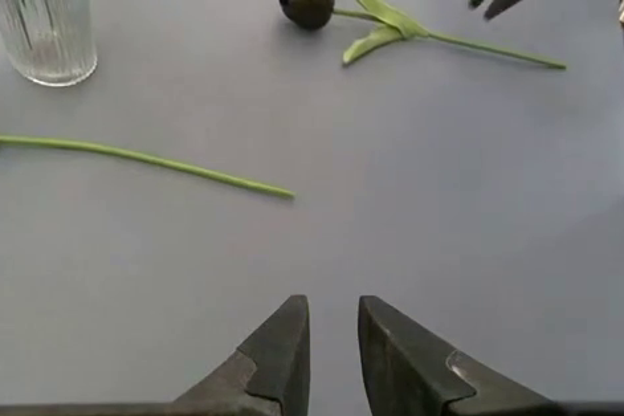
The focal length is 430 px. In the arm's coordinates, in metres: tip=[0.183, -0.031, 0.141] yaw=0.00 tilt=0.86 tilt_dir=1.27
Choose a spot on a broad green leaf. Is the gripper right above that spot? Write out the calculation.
Broad green leaf: at (386, 33)
Spot straight below the gripper: (227, 391)
Gap right in the image ~ 0.123 m
Gap up in the image ~ 0.318 m
Image right, in the arm's axes = (cos(yaw), sin(yaw)) = (cos(0.00), sin(0.00)) = (1.000, 0.000)
Image up, in the arm's axes = (-sin(yaw), cos(yaw)) = (0.000, 1.000)
Move = gap right * image right + gap up * image up = 0.123 * (1.000, 0.000) + 0.318 * (0.000, 1.000) = (0.123, 0.318) m
Target = tip + move = (0.183, -0.031) + (0.123, 0.318) = (0.306, 0.287) m
Length of the move = sqrt(0.123**2 + 0.318**2) = 0.341 m
Lined up (within 0.02 m)? 0.341 >= 0.02, so no
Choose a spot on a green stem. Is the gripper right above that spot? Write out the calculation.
Green stem: at (217, 176)
Spot straight below the gripper: (227, 391)
Gap right in the image ~ -0.017 m
Gap up in the image ~ 0.134 m
Image right, in the arm's axes = (cos(yaw), sin(yaw)) = (cos(0.00), sin(0.00)) = (1.000, 0.000)
Image up, in the arm's axes = (-sin(yaw), cos(yaw)) = (0.000, 1.000)
Move = gap right * image right + gap up * image up = -0.017 * (1.000, 0.000) + 0.134 * (0.000, 1.000) = (-0.017, 0.134) m
Target = tip + move = (0.183, -0.031) + (-0.017, 0.134) = (0.166, 0.103) m
Length of the move = sqrt((-0.017)**2 + 0.134**2) = 0.135 m
Lined up (within 0.02 m)? 0.135 >= 0.02, so no
